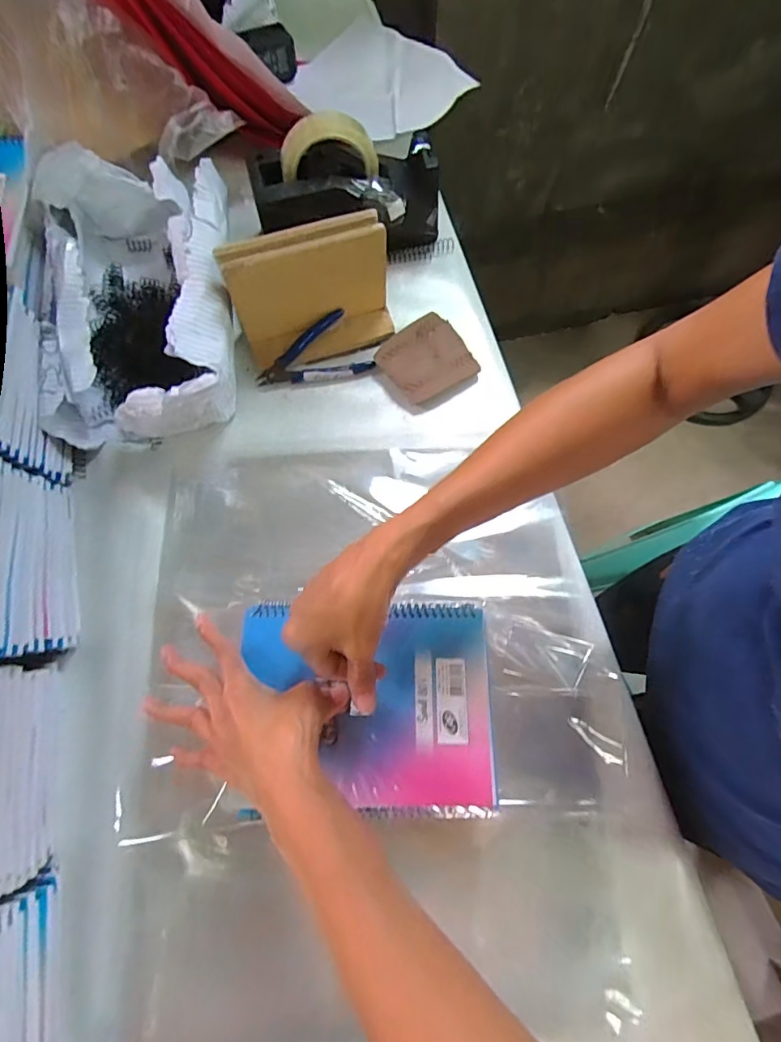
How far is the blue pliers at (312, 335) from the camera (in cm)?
52.1
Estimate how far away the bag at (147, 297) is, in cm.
49.9
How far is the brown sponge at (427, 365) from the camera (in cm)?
52.7
